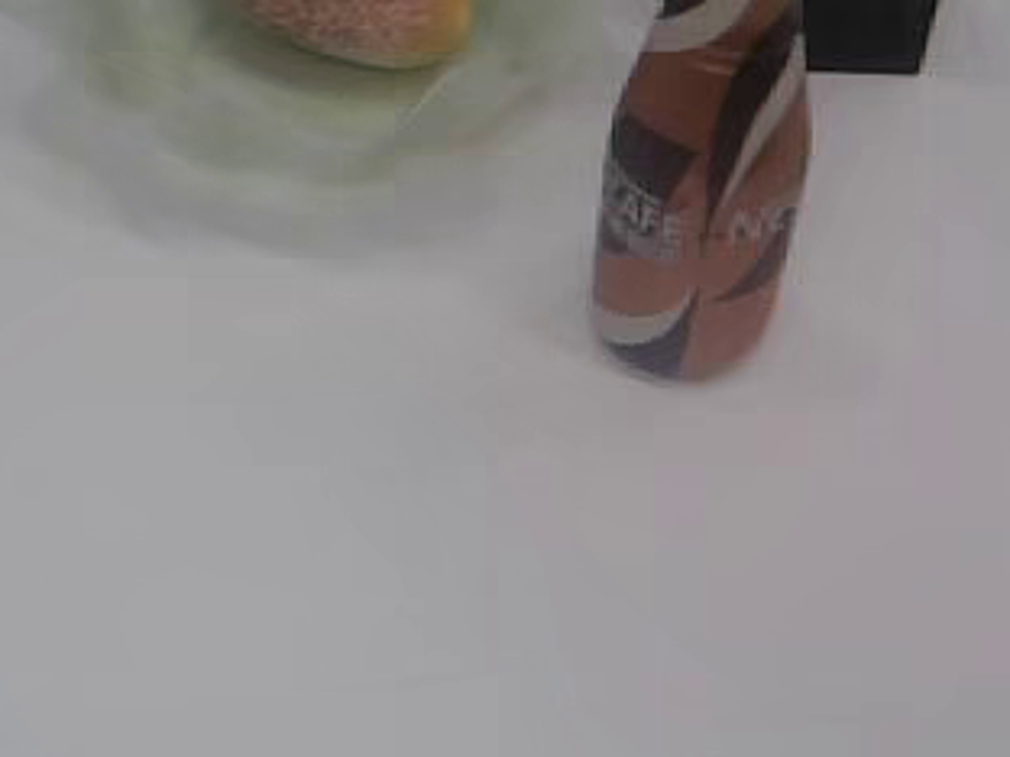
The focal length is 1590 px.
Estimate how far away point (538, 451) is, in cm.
47.5
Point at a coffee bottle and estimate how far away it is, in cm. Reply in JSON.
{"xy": [710, 121], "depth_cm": 42.5}
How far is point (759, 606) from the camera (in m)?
0.443
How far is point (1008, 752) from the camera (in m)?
0.417
